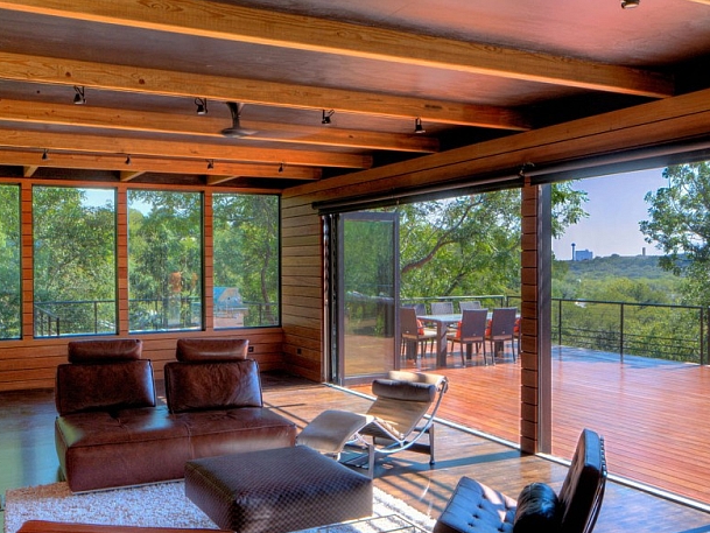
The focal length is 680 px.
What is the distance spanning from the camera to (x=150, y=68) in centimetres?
415

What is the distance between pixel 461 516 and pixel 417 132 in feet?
11.4

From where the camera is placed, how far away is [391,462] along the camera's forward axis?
5177mm

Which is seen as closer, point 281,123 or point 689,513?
point 689,513

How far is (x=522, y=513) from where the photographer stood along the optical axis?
118 inches

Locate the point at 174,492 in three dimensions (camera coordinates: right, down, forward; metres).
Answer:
(-1.16, 1.46, 4.27)

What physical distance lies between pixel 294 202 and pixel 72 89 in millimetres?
5005

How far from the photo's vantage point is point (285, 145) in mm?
6962

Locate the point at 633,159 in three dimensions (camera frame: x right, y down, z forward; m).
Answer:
(1.79, -0.69, 4.61)

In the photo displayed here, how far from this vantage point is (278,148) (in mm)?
7091

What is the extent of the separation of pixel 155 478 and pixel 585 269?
9106 millimetres

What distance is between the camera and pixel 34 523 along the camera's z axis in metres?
1.89

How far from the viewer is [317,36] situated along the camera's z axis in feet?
11.0

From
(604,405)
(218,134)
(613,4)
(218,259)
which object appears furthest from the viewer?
(218,259)

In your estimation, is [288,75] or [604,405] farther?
[604,405]

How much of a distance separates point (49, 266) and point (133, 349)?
3631 mm

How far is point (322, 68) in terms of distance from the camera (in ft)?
14.2

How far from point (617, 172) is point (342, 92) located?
1960 mm

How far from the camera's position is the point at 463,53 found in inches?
149

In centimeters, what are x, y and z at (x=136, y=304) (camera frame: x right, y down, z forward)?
(-286, 50, 874)

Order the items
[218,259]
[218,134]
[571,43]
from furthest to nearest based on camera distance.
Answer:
1. [218,259]
2. [218,134]
3. [571,43]

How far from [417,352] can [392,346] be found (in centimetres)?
242

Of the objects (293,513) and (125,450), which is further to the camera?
(125,450)
